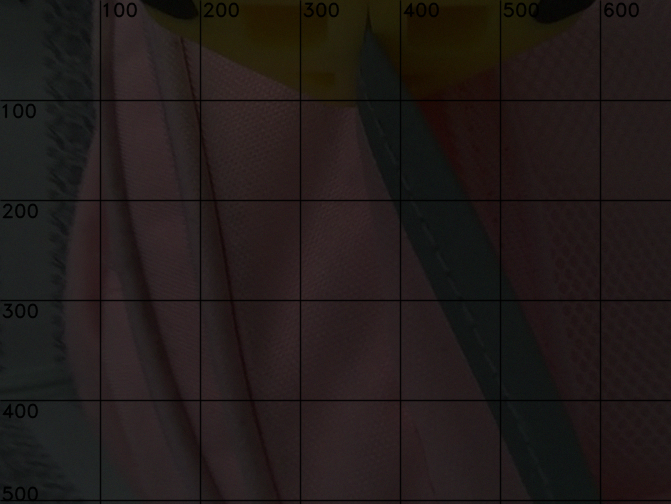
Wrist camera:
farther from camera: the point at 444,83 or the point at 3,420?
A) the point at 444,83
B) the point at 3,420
B
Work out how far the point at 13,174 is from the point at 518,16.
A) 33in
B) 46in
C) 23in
A
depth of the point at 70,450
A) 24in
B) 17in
A
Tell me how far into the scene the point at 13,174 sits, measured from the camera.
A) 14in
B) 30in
B
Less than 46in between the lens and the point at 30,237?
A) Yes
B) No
A
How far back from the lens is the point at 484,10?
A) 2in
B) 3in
B
